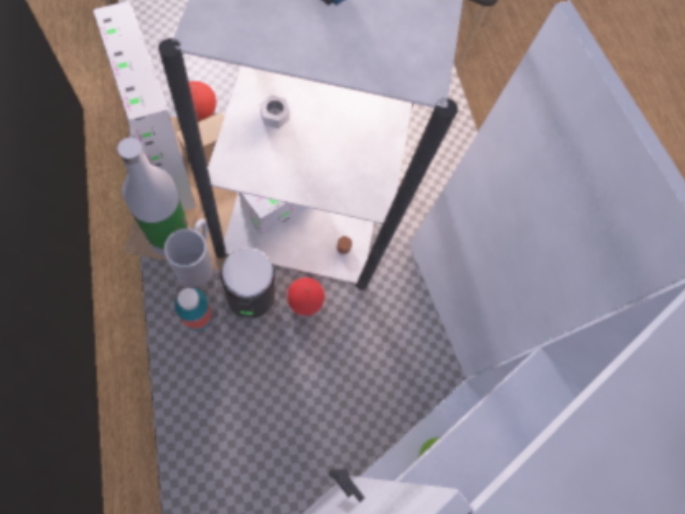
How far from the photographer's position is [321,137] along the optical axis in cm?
77.8

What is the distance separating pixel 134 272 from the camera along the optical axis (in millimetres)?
1838

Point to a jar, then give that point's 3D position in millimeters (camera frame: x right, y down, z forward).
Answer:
(249, 282), at (-140, 38, 826)

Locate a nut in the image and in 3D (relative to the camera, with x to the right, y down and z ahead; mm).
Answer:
(275,104), at (-95, -215, 777)

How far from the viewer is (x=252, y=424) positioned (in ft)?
2.91

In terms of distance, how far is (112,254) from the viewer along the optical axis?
1.85 metres

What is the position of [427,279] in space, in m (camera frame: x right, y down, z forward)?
(0.148, 0.039, 0.989)

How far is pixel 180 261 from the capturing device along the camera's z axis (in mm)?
961

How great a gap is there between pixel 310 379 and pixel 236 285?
21.6 cm

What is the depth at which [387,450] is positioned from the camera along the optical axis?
89.7 cm

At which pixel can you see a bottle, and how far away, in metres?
(193, 308), 0.844 metres

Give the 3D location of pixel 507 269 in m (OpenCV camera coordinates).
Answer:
(0.207, 0.016, 0.710)

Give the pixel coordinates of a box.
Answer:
[142, 94]

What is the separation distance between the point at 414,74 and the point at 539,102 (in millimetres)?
137

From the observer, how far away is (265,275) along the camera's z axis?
0.83 meters

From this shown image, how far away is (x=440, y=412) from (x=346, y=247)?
313 mm

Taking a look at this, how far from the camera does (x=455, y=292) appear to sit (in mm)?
888
